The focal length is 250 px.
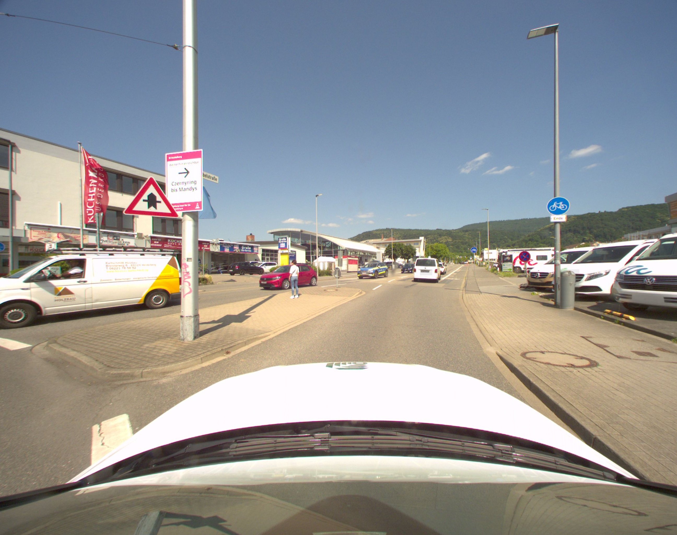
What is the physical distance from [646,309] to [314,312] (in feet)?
29.1

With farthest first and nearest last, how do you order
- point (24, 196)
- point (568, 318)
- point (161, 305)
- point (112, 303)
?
point (24, 196) → point (161, 305) → point (112, 303) → point (568, 318)

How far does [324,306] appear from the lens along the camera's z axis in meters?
9.07

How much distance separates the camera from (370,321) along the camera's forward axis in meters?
6.87

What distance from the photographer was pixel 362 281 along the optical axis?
20.7m

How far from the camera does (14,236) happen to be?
15.5m

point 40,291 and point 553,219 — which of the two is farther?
point 553,219

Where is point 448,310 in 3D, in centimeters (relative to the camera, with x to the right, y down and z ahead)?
(345, 143, 828)

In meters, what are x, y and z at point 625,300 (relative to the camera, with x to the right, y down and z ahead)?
(6.86, 0.82, 6.16)

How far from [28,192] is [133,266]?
2064 centimetres

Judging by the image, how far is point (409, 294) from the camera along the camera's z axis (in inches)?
491

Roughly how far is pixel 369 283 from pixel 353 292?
19.7 ft

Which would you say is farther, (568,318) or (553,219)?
(553,219)

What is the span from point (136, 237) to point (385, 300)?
26930 millimetres

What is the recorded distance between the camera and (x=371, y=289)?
14508mm

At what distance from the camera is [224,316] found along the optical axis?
7.62m

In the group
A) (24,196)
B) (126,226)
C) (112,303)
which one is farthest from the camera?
(126,226)

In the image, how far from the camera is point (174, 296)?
9.36m

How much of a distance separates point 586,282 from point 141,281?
48.3 ft

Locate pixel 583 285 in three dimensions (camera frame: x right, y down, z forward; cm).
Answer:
(783, 63, 827)

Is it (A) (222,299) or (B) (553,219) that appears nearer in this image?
(B) (553,219)

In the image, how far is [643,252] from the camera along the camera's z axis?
6.67 m

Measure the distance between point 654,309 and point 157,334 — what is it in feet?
38.4
